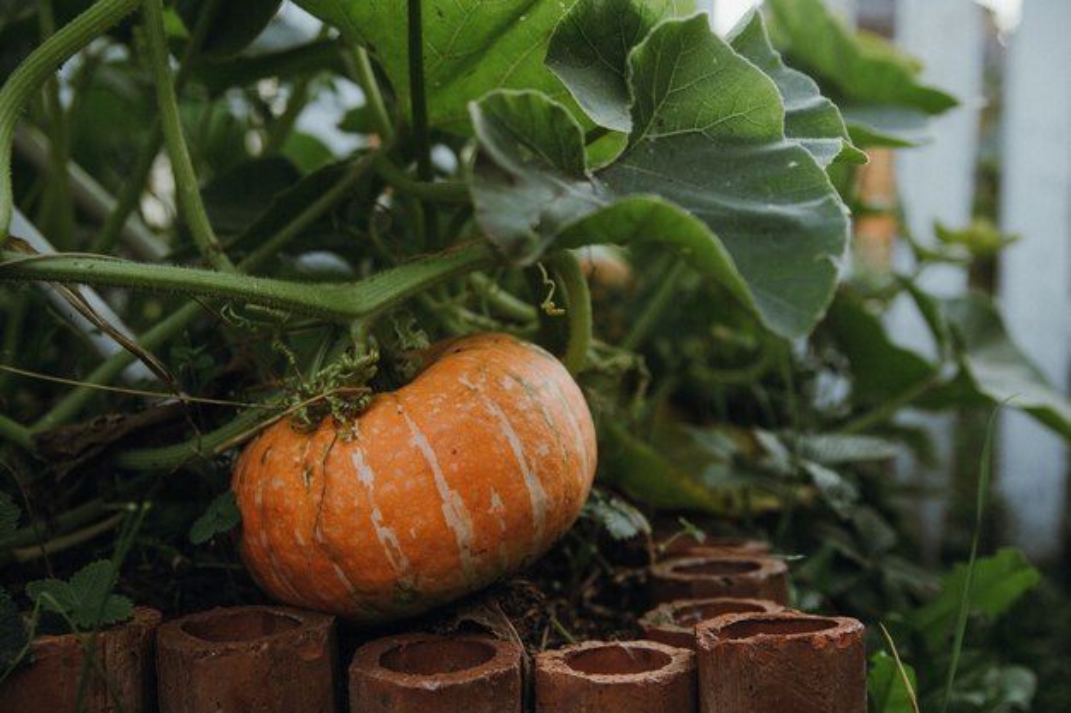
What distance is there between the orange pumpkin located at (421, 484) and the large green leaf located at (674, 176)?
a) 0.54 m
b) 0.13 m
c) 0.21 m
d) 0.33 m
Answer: c
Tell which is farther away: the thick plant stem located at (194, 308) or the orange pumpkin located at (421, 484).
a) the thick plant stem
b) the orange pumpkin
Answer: a
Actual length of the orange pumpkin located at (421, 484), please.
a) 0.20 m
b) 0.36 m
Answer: a
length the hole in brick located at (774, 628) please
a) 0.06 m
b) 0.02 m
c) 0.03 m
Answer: a
